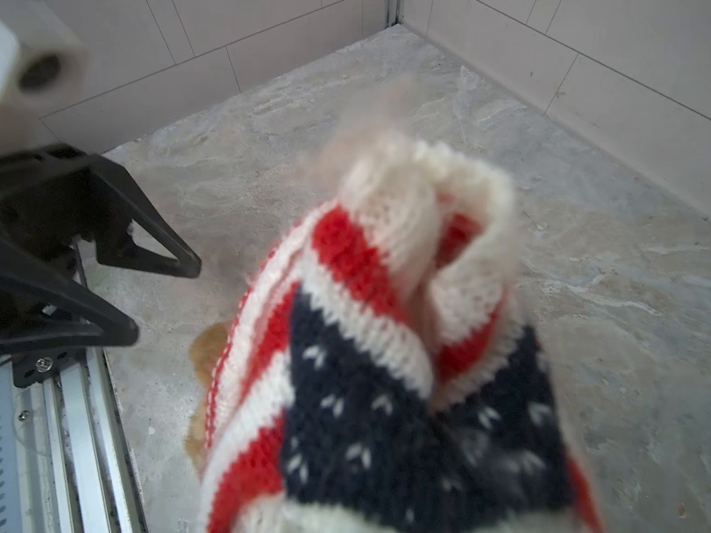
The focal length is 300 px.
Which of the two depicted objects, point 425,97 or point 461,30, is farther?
point 461,30

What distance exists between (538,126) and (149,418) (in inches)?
25.75

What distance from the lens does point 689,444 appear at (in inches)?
11.40

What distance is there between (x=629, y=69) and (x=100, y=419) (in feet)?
2.50

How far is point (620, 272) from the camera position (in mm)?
381

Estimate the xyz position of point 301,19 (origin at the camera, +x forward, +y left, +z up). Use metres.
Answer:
(0.623, 0.111, 0.457)

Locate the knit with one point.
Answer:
(364, 369)

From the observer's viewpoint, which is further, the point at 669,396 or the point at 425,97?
the point at 425,97

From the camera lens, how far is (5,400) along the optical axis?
0.29 metres

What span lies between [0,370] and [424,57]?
2.590 feet

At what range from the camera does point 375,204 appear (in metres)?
0.06

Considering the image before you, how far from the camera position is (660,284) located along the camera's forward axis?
0.37 meters

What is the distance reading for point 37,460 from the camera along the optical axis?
268mm

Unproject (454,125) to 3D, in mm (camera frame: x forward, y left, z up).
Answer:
(517, -159, 213)

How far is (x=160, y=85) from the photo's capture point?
1.798ft

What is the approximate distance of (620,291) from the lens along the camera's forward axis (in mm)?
367

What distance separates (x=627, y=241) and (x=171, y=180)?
2.104 ft

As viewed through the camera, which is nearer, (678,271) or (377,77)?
(678,271)
